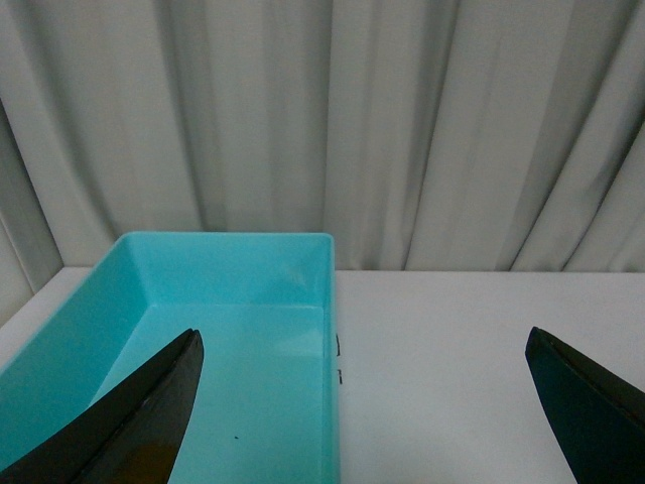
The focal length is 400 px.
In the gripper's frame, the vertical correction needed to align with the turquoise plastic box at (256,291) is 22.7 cm down.
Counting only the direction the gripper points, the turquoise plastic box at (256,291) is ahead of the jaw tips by 32.7 cm.
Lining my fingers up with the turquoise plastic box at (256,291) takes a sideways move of 9.0 cm left.
